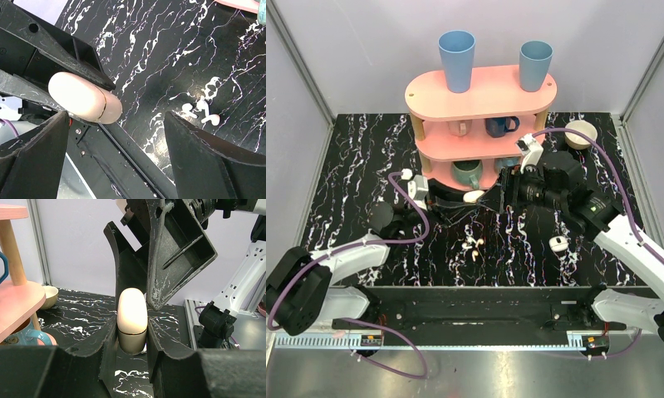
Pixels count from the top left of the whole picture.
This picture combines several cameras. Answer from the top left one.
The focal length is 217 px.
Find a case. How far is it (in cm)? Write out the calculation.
Pixel: (83, 98)
Opposite edges: (76, 115), (92, 83)
Apparent size = √((92 - 76)² + (115 - 83)²) = 36 px
True size ≈ 2.4 cm
Distance = focal length × true size / apparent size = 217 × 2.4 / 36 = 14.5 cm
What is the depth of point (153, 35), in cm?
48.1
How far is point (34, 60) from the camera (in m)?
0.203
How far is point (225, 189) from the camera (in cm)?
6.2
